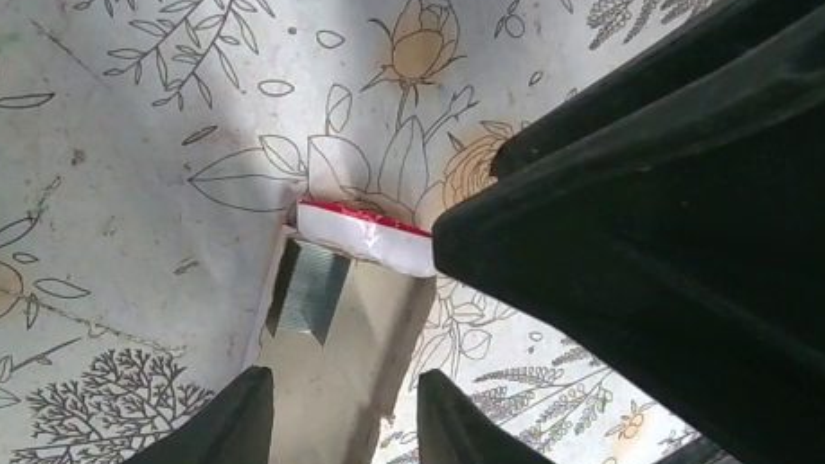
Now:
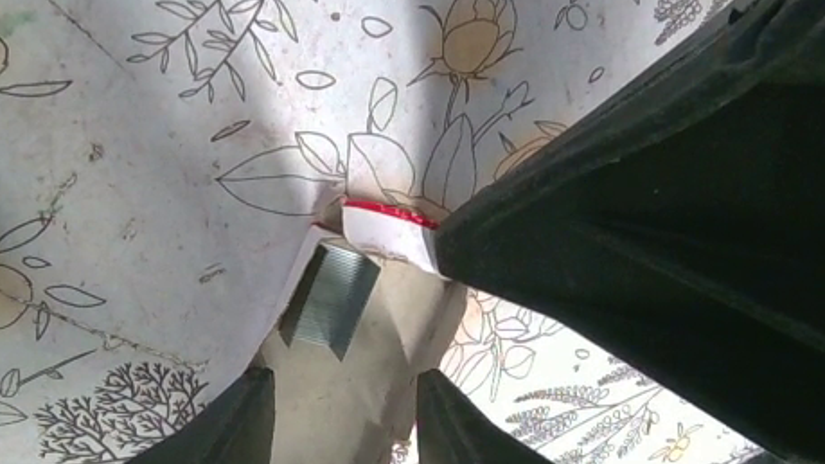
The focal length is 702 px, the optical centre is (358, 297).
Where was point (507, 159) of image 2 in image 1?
[456, 156]
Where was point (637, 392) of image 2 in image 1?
[590, 372]
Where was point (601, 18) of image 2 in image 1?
[537, 26]
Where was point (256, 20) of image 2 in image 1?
[220, 35]
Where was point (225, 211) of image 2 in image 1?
[197, 208]
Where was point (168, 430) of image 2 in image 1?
[150, 412]
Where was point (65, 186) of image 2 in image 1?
[50, 188]
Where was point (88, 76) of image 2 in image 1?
[69, 89]
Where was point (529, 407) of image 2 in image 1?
[488, 387]
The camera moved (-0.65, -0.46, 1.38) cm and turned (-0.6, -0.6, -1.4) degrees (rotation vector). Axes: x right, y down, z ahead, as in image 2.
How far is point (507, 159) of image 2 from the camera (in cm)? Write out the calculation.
Same point in image 1: (456, 156)
Lens distortion: small
With the camera's turn undone = (456, 156) rotated by (0.6, 0.6, 1.4) degrees = (467, 151)
Parallax in x = 467 - 507 = -40 px
Pixels from centre = 467 - 358 = 109 px
Depth = (focal length · move right - pixels from centre · move ahead) / parallax = (702 · (-0.65) - 109 · 1.38) / (-40) = (-456.3 - 150.42) / (-40) = -606.72 / (-40) = 15.2 cm
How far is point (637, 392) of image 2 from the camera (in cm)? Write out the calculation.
Same point in image 1: (590, 372)
Lens distortion: small
With the camera's turn undone = (590, 372) rotated by (0.6, 0.6, 1.4) degrees = (596, 371)
Parallax in x = 596 - 637 = -41 px
Pixels from centre = 596 - 358 = 238 px
Depth = (focal length · move right - pixels from centre · move ahead) / parallax = (702 · (-0.65) - 238 · 1.38) / (-41) = (-456.3 - 328.44) / (-41) = -784.74 / (-41) = 19.1 cm
